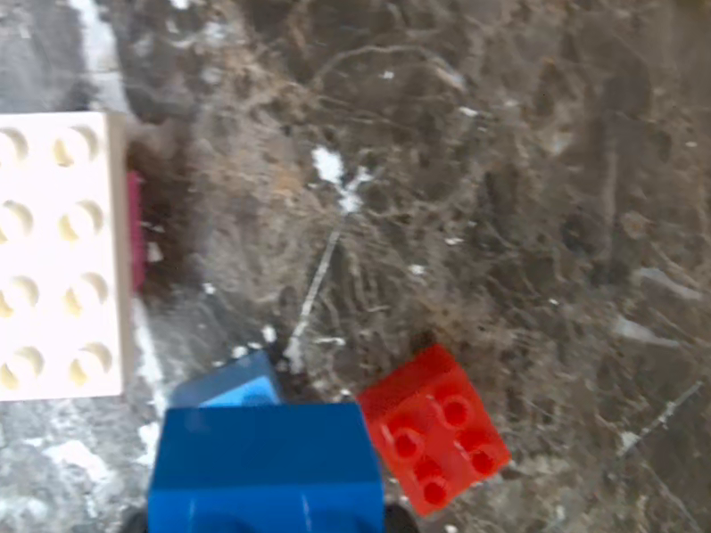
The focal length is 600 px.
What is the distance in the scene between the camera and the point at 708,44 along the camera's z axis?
192 mm

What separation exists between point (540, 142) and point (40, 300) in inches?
5.76

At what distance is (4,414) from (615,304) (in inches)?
7.59

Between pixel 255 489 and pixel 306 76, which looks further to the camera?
pixel 306 76

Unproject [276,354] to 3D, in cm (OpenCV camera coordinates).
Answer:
(-2.5, 2.5, 18.8)

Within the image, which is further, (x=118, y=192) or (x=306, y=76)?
(x=306, y=76)

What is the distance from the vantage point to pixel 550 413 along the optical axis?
210 mm

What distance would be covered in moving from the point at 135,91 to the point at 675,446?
0.203m

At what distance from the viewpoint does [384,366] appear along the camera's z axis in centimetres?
19.5

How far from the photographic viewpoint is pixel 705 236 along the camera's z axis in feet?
0.677

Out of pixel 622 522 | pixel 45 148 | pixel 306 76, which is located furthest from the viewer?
pixel 622 522

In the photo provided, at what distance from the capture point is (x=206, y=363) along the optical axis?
0.604ft

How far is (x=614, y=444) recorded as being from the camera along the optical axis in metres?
0.217

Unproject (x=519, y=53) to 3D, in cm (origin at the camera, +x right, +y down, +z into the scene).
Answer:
(4.7, -5.9, 18.1)

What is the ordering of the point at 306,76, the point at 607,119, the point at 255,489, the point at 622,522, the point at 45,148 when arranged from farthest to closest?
the point at 622,522 → the point at 607,119 → the point at 306,76 → the point at 45,148 → the point at 255,489

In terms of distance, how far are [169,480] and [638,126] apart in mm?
171

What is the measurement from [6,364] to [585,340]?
169 millimetres

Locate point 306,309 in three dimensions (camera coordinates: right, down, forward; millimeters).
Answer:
(-16, 12, 186)

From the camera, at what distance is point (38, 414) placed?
17.7 centimetres

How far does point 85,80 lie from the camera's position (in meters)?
0.158

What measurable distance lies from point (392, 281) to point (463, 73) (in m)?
0.062

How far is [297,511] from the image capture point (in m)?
0.083

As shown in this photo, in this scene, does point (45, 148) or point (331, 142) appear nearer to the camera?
point (45, 148)
